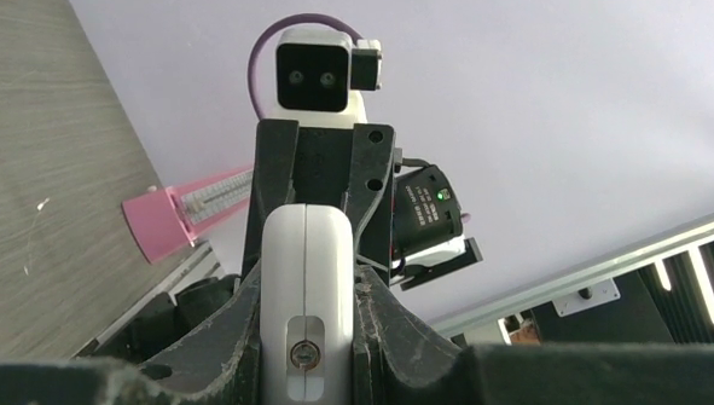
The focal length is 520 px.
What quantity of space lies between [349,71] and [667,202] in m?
0.737

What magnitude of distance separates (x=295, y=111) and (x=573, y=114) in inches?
24.85

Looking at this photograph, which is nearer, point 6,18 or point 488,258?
point 6,18

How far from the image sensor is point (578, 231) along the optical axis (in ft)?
2.809

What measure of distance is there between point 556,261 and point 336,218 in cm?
84.4

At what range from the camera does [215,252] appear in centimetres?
90.7

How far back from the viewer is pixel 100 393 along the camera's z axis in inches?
1.37

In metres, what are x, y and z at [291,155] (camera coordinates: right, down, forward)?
(-0.034, -0.024, 0.269)

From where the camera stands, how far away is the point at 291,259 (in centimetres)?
9.3

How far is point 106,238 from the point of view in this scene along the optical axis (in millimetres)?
629

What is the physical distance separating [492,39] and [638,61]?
0.218 m

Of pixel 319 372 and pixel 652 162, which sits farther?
pixel 652 162

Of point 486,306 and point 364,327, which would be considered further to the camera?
point 486,306

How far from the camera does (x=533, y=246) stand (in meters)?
0.864

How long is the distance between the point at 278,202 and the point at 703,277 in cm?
410.2

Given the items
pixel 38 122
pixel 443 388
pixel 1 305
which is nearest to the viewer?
pixel 443 388

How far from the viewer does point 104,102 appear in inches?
29.58

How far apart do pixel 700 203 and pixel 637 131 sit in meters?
0.155

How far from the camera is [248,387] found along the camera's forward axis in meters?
0.085

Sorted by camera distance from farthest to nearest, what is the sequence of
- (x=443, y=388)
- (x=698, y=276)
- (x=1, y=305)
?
(x=698, y=276), (x=1, y=305), (x=443, y=388)

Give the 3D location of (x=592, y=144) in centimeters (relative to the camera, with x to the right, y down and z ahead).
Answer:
(36.3, -8.9, 82.7)

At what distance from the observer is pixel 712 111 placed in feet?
2.660

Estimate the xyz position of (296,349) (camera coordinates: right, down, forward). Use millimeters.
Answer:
(-10, 25, 88)
